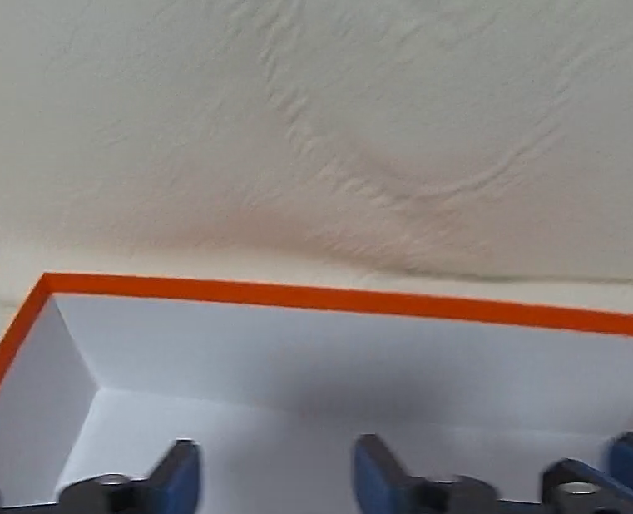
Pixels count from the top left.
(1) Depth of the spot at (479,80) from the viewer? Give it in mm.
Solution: 296 mm
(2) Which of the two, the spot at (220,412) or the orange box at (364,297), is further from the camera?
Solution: the spot at (220,412)
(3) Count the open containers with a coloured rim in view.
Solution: There is one.
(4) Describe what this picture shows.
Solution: A white box or tray with an orange rim sits against a cream-coloured, slightly wrinkled surface, with dark gripper parts visible along the bottom edge.
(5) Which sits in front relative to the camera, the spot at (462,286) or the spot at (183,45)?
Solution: the spot at (183,45)
